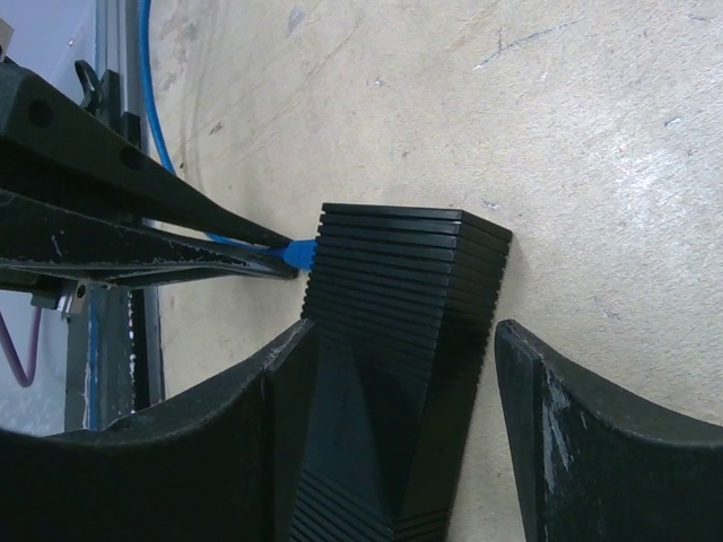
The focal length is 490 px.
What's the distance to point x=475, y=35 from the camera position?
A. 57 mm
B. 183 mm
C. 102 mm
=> B.
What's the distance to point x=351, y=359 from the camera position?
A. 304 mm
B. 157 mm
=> B.
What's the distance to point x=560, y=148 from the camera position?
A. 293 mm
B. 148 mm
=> B.
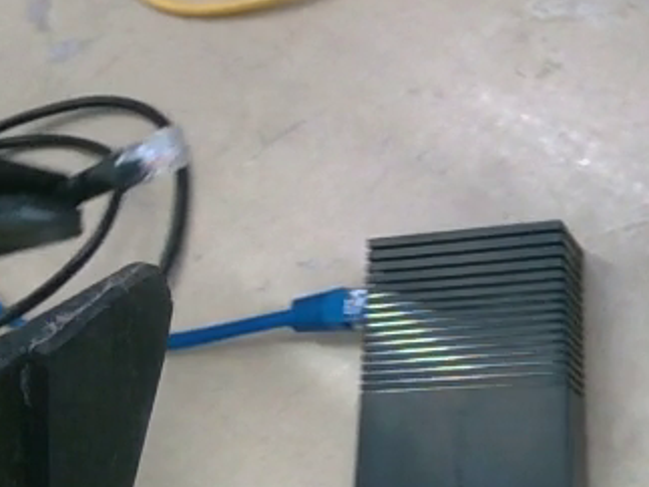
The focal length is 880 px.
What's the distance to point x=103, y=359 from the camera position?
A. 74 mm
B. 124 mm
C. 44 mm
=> B.
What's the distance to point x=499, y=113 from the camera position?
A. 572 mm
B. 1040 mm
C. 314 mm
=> C.
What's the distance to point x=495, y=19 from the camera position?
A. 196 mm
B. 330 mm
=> B.
